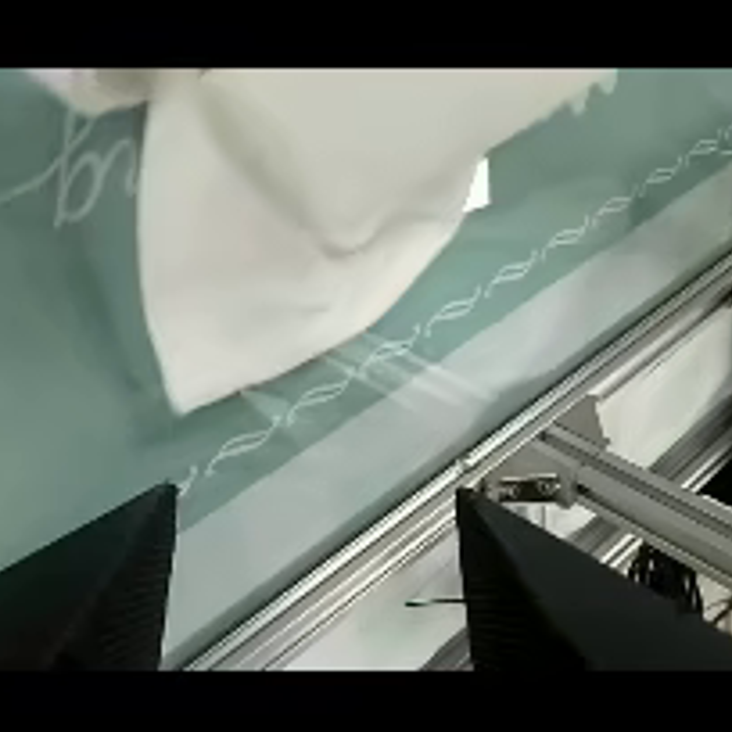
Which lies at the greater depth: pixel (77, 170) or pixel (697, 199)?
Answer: pixel (697, 199)
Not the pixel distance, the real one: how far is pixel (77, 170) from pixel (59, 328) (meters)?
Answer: 0.044
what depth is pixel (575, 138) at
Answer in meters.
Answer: 0.367
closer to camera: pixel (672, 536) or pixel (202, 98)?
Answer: pixel (202, 98)
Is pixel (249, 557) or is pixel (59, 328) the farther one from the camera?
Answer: pixel (249, 557)
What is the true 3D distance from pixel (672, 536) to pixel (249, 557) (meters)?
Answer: 0.189
